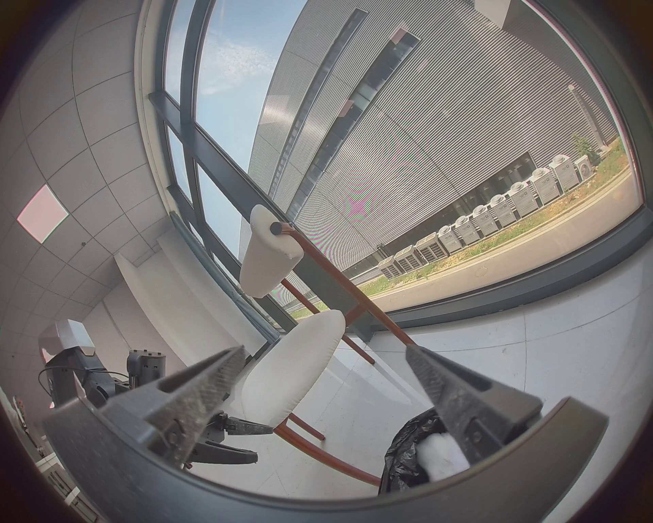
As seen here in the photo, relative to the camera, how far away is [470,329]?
1.655 feet

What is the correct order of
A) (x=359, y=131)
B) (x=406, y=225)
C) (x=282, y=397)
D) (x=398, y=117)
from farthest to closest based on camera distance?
(x=406, y=225) → (x=359, y=131) → (x=398, y=117) → (x=282, y=397)

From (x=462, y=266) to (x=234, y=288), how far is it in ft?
9.693

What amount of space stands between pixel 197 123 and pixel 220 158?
547 millimetres

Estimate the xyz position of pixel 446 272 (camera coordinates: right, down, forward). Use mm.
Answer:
(466, 40, 604)

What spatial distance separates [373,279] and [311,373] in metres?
0.642

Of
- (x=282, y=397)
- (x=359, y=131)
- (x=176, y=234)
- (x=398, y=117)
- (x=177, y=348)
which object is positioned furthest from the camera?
(x=176, y=234)

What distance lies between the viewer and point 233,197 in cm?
91.5

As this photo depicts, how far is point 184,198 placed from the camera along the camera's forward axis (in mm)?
2085

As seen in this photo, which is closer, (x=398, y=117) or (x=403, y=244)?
(x=398, y=117)

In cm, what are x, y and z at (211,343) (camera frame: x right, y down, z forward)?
(-183.4, 128.5, 237.2)

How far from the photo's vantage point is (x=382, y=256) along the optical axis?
2.491 ft

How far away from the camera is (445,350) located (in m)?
0.530

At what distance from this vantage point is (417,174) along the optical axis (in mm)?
476

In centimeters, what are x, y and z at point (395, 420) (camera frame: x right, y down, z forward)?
(23.2, 52.9, 44.7)

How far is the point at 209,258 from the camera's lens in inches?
100.54

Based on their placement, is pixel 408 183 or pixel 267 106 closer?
pixel 408 183

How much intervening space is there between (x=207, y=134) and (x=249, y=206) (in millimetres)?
706

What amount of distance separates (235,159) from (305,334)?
109.5 centimetres

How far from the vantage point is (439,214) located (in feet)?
1.662

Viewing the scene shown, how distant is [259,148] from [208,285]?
2650 mm

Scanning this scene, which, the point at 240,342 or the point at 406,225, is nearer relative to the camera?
the point at 406,225

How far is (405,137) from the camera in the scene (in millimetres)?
428
